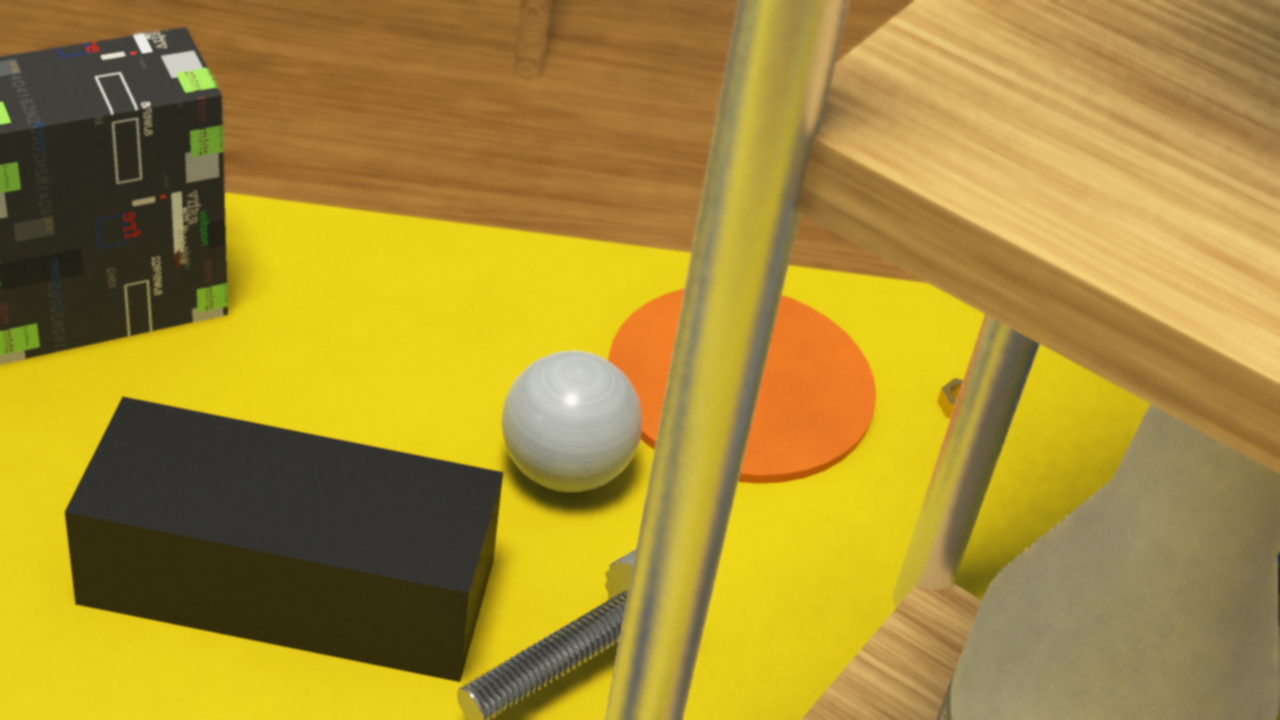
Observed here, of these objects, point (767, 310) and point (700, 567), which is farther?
point (700, 567)

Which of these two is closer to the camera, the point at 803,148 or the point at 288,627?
the point at 803,148

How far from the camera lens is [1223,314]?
28.0 centimetres

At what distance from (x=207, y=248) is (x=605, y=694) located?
0.192m

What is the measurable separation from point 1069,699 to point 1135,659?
0.051ft

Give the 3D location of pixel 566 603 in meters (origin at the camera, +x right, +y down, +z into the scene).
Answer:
(-0.021, 0.071, 0.574)

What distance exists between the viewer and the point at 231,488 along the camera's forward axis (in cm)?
53.9

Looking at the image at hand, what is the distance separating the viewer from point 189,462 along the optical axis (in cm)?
54.3

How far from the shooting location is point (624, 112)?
1895mm

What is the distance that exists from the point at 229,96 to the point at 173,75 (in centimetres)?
128.7

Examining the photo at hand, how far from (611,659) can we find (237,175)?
127.1 centimetres

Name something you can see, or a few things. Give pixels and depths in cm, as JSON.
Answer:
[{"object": "block", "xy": [284, 538], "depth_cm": 52.8}]

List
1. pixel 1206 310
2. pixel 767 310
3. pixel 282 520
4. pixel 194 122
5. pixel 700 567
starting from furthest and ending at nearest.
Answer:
pixel 194 122 → pixel 282 520 → pixel 700 567 → pixel 767 310 → pixel 1206 310

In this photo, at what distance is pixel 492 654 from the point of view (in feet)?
1.830

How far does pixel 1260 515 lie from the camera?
0.336 m

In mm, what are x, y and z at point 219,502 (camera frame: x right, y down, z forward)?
(-114, 39, 534)

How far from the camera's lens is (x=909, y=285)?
2.286ft

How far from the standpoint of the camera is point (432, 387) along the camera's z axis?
2.071 ft
